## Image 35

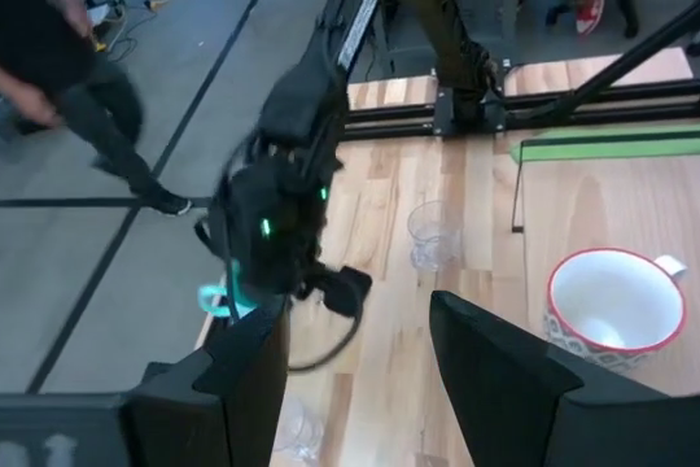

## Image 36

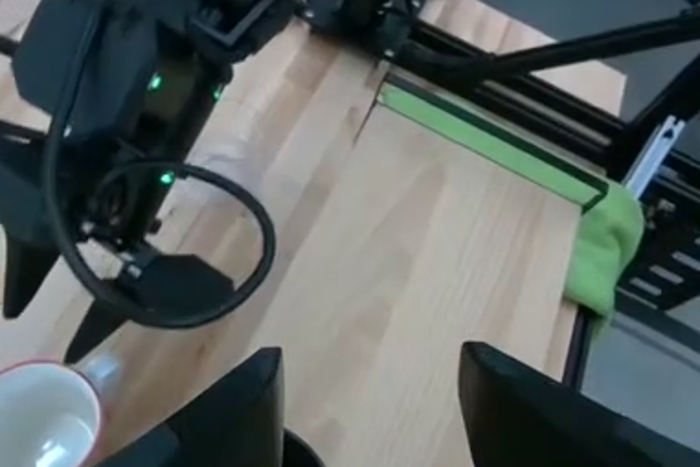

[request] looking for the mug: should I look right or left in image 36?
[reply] Left
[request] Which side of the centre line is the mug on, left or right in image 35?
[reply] Right
